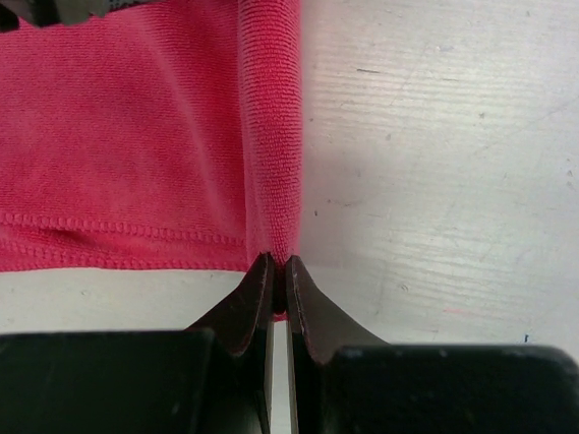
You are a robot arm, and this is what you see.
The nearer to the camera, of point (244, 139) and point (25, 73), is point (244, 139).
The z-distance from the camera to point (452, 339) is 0.191 m.
The actual distance between point (244, 139) and point (25, 73) is close to 0.115 m.
Point (523, 220) is at a depth of 0.177 m.
